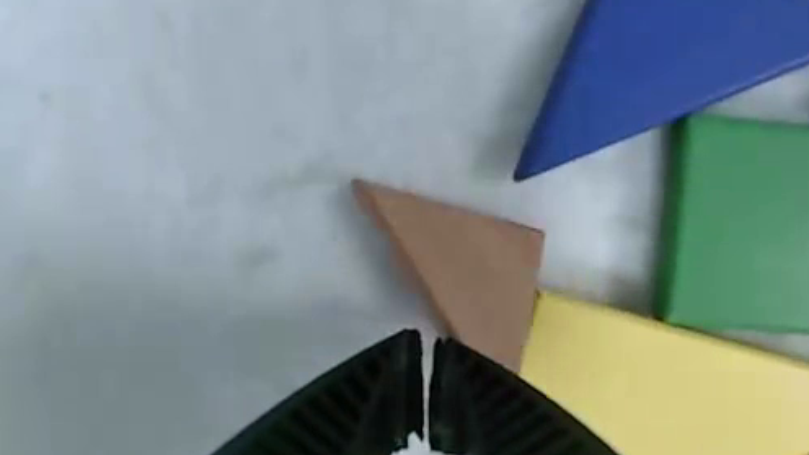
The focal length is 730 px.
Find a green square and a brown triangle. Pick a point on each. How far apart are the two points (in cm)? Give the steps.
Green square: at (773, 204), depth ≈ 14.2 cm
Brown triangle: at (472, 261), depth ≈ 14.2 cm
Gap across the image ≈ 5.9 cm
Depth gap = 14.2 − 14.2 = 0.0 cm
Straight-line distance = √(gap across the image² + depth gap²) = √(5.9² + 0.0²) = 5.9 cm
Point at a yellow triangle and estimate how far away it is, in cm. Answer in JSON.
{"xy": [708, 413], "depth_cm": 14.6}
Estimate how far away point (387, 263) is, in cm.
15.0
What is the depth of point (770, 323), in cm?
14.5
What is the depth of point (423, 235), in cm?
14.1
